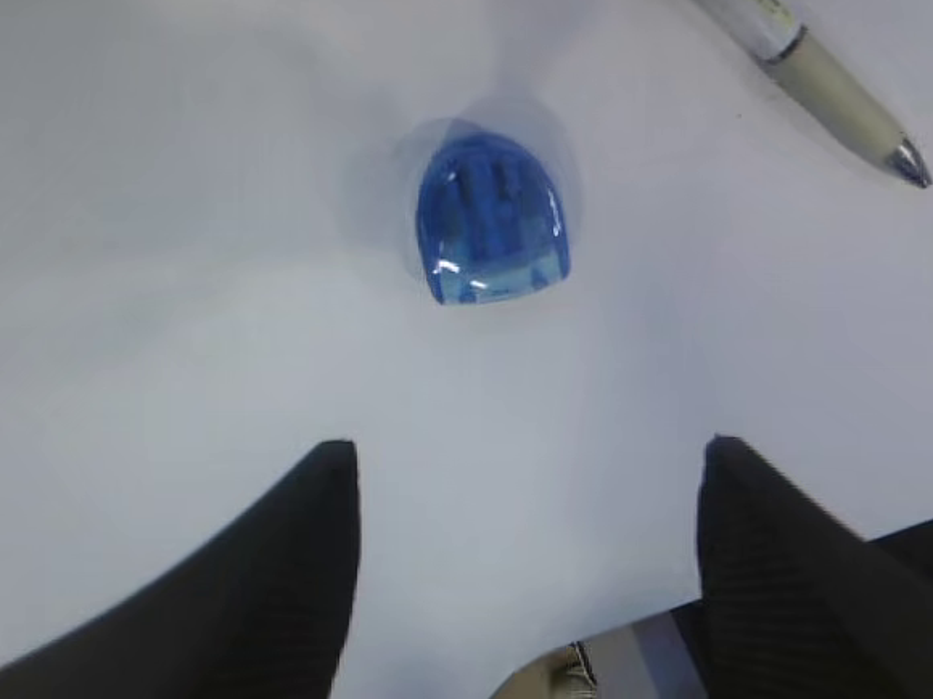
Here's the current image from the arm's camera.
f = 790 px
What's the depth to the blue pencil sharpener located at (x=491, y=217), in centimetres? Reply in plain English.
About 18.6 cm from the camera.

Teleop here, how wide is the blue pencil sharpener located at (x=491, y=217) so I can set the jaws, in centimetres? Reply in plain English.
Somewhere near 3.4 cm.

